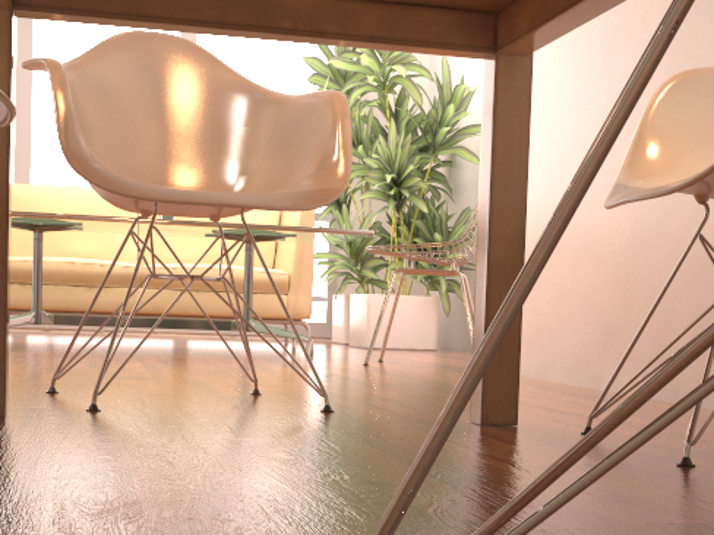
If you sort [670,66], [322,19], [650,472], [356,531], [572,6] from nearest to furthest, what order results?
[356,531] → [650,472] → [572,6] → [322,19] → [670,66]

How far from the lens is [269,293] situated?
6.85 meters

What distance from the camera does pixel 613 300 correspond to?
381cm

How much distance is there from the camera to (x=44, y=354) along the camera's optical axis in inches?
196

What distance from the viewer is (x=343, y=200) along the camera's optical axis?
26.8ft

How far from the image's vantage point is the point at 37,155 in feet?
27.7

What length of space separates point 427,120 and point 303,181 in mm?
4472

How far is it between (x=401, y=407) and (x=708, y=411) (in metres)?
0.79

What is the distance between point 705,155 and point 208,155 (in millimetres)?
1217

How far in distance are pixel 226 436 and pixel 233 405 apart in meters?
0.66

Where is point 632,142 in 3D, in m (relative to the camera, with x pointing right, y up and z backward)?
(0.52, 0.23, -2.44)

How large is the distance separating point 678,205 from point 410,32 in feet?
4.12

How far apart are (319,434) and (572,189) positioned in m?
1.68

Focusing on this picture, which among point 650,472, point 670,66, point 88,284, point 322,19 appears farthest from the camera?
point 88,284

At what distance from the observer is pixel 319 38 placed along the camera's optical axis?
7.96 feet

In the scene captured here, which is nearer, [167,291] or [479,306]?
[479,306]

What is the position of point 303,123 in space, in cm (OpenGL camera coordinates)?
(-12, 32, -296)

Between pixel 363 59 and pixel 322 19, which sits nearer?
pixel 322 19

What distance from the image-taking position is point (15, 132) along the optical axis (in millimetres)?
8414

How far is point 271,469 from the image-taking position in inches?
66.0

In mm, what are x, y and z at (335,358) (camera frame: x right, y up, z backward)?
(-92, -400, -5622)

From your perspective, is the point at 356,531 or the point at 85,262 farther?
the point at 85,262

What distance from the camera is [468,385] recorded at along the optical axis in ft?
1.81
